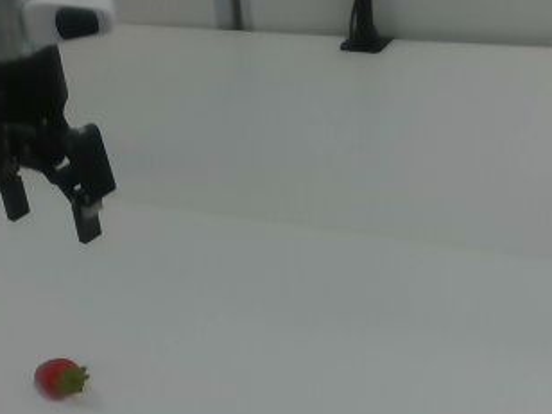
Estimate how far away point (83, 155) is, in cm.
86.3
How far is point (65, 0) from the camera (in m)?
0.826
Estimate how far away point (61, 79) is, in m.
0.878
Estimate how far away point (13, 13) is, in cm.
81.5
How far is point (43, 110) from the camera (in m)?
0.865
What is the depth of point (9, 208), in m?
0.966
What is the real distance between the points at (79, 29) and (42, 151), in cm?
10.9
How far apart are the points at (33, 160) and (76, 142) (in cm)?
5.5
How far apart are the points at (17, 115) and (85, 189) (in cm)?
7.9
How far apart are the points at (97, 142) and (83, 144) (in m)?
0.015
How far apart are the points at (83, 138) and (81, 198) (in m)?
0.054
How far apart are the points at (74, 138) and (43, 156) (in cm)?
4.3
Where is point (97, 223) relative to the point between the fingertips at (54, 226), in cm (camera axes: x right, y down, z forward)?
4.2, -0.2, -3.9
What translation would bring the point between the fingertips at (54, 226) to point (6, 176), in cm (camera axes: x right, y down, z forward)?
-4.3, -4.4, 0.3
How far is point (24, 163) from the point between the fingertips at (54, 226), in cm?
6.6
